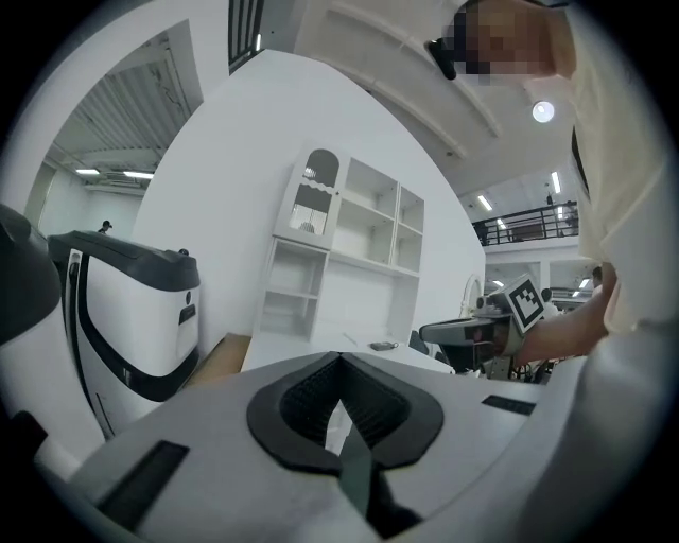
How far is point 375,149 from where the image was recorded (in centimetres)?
128.8

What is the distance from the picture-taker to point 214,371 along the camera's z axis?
0.439 m

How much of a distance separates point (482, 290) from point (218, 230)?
324.5 cm

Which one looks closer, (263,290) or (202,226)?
(263,290)

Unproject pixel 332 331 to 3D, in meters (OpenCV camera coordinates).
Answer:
(-0.051, 0.419, 1.081)

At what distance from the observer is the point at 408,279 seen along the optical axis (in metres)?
1.177

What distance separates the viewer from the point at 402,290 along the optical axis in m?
1.213

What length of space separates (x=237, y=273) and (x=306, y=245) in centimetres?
47.7

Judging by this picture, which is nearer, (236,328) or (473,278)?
(236,328)

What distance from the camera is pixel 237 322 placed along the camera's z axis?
0.854 metres

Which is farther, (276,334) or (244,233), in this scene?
(244,233)

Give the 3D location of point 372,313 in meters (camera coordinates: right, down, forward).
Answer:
(0.259, 0.327, 1.219)

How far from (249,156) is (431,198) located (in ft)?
5.893

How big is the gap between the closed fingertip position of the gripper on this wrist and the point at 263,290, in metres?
0.705

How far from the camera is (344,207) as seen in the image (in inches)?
38.25

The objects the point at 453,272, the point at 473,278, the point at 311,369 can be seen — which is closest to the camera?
the point at 311,369

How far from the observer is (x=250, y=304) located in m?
0.889

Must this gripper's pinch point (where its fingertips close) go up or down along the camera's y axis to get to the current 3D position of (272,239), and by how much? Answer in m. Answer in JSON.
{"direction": "up", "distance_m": 0.212}

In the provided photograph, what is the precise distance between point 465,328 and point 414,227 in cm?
119.2

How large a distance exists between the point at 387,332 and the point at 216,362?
1.170 metres

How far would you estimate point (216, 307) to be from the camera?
2.669 feet

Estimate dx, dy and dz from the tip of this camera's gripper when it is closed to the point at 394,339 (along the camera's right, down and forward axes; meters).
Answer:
(0.406, 0.468, 1.023)

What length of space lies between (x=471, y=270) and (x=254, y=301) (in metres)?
2.619

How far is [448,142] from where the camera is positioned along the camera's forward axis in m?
3.650

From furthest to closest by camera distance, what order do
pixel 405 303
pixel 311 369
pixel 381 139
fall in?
pixel 381 139, pixel 405 303, pixel 311 369

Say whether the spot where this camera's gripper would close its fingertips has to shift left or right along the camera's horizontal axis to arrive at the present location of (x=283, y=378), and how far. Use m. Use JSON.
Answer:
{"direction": "left", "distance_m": 0.035}

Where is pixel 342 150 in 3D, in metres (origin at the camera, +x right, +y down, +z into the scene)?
(0.014, -0.768, 0.862)
